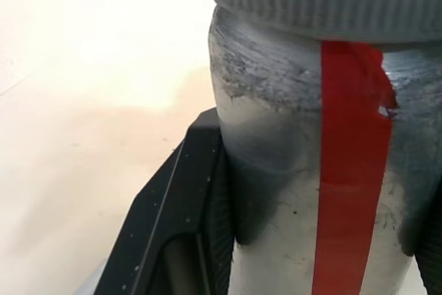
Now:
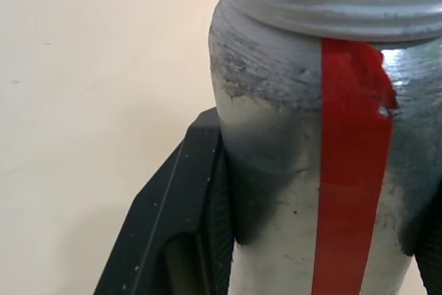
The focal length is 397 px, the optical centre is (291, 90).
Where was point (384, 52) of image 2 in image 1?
moved
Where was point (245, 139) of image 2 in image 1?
on the gripper
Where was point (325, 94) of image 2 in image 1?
on the gripper
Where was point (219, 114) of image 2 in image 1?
on the gripper
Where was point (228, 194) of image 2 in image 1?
on the gripper
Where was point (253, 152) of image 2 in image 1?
on the gripper
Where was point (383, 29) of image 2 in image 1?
moved
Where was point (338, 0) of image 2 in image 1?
moved
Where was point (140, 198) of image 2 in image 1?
on the gripper
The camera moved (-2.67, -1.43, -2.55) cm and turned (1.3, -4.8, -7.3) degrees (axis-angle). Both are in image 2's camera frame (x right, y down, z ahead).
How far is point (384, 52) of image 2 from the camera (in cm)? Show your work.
Same point in image 1: it moved, so can't triangulate
Estimated depth ≈ 5.5 cm
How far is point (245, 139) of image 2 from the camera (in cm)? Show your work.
Same point in image 1: it moves with the camera, so can't triangulate
Estimated depth ≈ 6.4 cm
